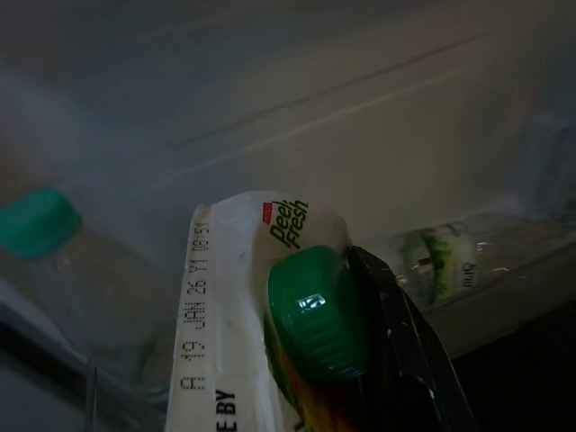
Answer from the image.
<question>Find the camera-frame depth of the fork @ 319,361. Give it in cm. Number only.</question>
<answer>Not in view</answer>
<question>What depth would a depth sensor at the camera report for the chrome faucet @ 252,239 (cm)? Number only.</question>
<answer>Can't see any chrome faucet</answer>
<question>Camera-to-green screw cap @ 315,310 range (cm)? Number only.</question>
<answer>7</answer>
